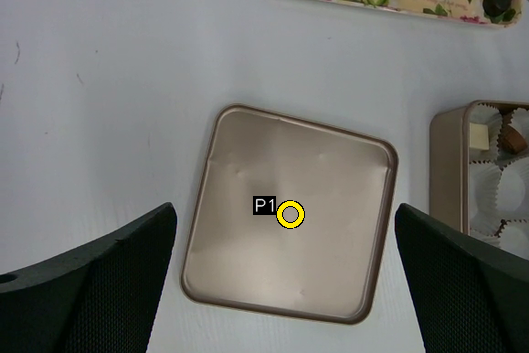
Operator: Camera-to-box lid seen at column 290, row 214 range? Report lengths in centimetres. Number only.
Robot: 34.9
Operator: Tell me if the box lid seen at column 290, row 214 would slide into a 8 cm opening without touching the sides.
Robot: No.
